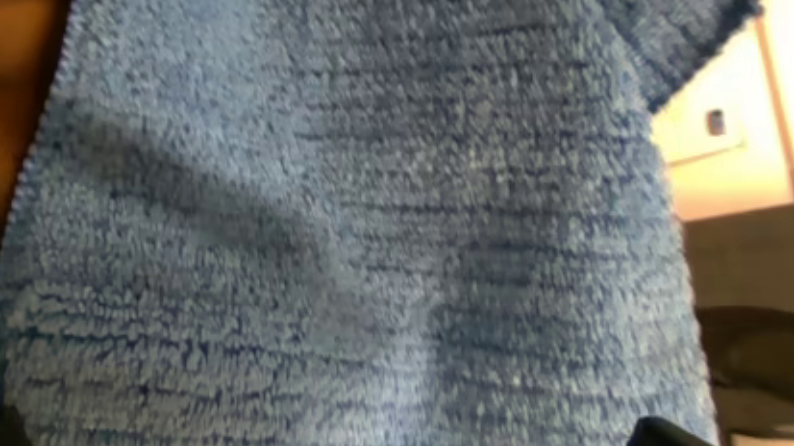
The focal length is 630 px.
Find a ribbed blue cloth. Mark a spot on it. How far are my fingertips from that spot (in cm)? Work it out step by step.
Where the fingertips would meet: pixel (309, 443), depth ≈ 9.5 cm
Ribbed blue cloth: pixel (343, 333), depth ≈ 13.2 cm
Ahead = object depth - fingertip depth = 13.2 - 9.5 = 3.7 cm
Right of the fingertips ≈ 0.7 cm
Down from the fingertips ≈ -1.0 cm
Distance = sqrt(ahead^2 + right^2 + down^2) = sqrt(3.7^2 + 0.7^2 + (-1.0)^2) = 3.9 cm
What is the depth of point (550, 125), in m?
0.130
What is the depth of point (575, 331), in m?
0.130
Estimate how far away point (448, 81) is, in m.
0.138
